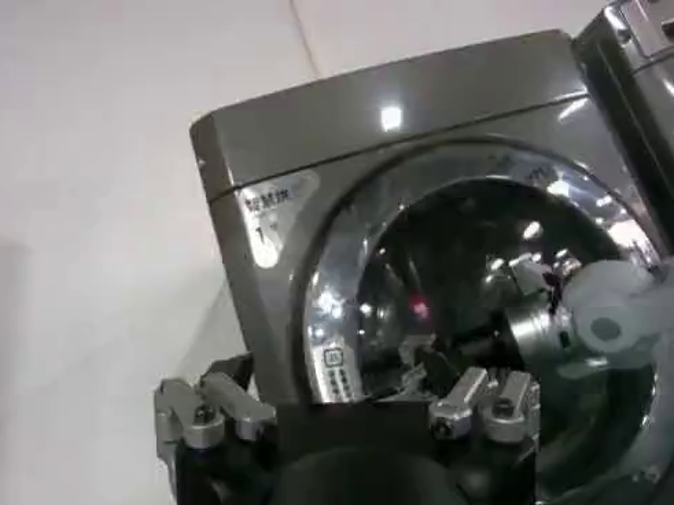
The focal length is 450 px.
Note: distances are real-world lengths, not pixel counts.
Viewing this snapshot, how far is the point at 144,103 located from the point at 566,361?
5.096ft

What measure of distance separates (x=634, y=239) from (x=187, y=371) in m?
1.162

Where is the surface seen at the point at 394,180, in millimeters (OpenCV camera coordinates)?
(82, -103, 655)

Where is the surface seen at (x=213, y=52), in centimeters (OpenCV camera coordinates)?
(-45.4, -73.3, 165.2)

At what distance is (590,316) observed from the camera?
43.8cm

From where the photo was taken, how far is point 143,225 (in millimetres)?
1441

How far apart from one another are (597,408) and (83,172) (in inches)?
60.54

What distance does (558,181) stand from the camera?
0.688m

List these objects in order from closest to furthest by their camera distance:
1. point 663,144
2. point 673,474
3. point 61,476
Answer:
point 673,474 → point 663,144 → point 61,476

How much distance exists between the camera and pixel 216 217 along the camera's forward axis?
668 millimetres

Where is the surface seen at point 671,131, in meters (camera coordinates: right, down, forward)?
(0.571, -0.207, 0.789)

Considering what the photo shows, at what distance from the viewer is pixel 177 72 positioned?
5.289ft

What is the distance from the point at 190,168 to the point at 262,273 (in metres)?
1.021

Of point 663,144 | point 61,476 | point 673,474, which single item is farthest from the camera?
point 61,476

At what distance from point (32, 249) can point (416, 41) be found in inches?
61.23

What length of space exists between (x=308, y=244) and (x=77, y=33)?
1522 millimetres

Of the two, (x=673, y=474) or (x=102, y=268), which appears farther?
(x=102, y=268)

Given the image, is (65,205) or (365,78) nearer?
(365,78)

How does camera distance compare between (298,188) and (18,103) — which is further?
(18,103)

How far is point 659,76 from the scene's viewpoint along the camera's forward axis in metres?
0.799

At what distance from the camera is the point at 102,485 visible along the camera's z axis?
1.218 meters

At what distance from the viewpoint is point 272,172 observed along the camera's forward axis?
66.8cm

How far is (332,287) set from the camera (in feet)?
1.966
